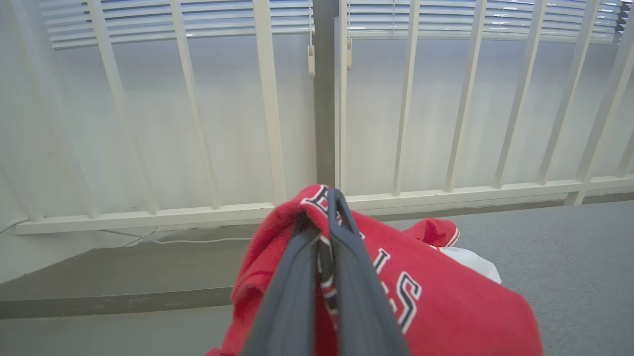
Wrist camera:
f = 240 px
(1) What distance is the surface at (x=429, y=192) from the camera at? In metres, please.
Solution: around 0.848 m
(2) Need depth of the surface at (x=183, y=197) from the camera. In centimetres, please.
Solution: around 101.3 cm
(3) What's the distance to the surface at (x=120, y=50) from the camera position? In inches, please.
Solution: around 30.3 in
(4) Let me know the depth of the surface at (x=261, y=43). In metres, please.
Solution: around 0.609 m
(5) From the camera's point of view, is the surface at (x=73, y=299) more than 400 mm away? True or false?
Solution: true
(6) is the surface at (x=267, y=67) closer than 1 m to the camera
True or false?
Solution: true
